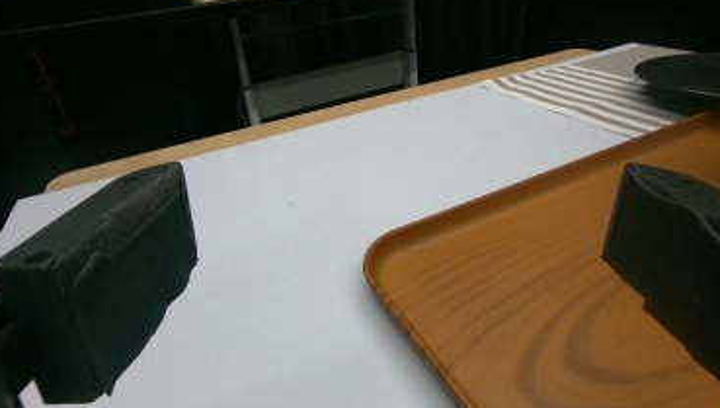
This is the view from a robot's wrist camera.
Euclidean point 611,122–point 301,118 (millimetres): 338
the dark plate at 717,77 distance from lens (millimetres): 424
distance from camera to point 301,118 (millimetres): 521
